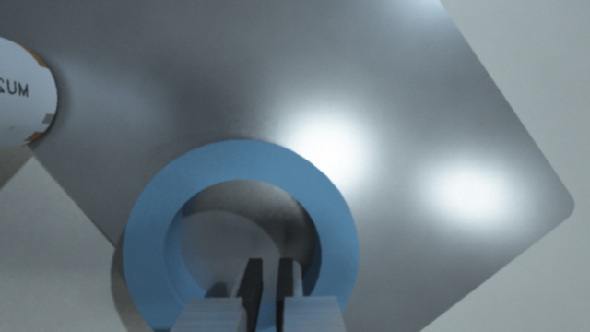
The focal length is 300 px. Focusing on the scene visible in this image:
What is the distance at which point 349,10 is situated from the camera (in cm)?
15.9

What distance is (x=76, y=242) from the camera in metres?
0.165

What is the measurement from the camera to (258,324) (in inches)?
5.99

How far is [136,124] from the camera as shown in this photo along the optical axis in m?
0.159

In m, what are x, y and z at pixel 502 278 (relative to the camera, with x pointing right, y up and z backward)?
(0.125, -0.068, -0.179)

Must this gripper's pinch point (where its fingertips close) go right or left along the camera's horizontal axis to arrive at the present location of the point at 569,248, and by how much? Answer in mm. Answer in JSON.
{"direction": "right", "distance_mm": 177}

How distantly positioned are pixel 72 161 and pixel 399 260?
18.8 centimetres

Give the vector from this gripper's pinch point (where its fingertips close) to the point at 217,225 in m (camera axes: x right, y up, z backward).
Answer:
(-0.032, 0.018, -0.025)

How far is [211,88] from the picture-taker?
15.9 centimetres

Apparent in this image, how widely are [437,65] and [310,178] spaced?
9.7cm

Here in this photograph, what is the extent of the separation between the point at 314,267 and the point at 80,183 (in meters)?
0.133

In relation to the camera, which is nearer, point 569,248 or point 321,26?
point 321,26

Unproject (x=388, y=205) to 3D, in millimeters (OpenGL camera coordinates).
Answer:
(53, -22, -169)

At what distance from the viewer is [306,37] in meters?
0.159

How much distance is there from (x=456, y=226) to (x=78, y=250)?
8.43 inches

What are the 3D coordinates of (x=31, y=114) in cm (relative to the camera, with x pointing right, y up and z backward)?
(-12.2, 2.4, -13.8)

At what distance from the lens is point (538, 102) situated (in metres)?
0.171

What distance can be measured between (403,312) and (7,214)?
228mm

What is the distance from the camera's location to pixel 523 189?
172mm

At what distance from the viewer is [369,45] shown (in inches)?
6.34

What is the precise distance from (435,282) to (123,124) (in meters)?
0.196

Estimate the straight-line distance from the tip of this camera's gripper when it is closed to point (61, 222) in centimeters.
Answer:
12.1
